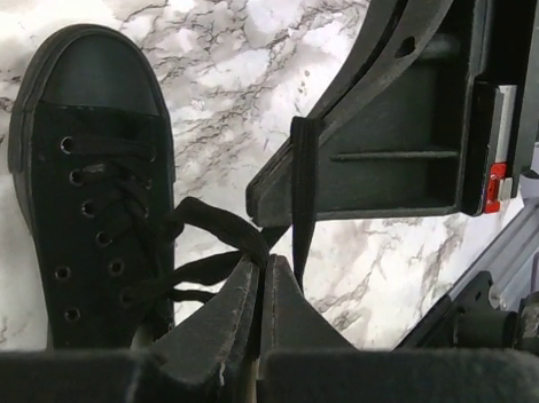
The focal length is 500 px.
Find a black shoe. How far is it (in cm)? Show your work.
Position in the image: (90, 153)
Edges: (15, 186), (172, 186)
Apparent size = 172 - 15 = 157 px
Actual size ≈ 7.9 cm
Depth = focal length · actual size / apparent size = 500 · 7.9 / 157 = 25.2 cm
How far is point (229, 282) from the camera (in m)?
0.117
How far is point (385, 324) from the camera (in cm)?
47.8
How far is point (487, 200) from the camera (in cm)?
18.9
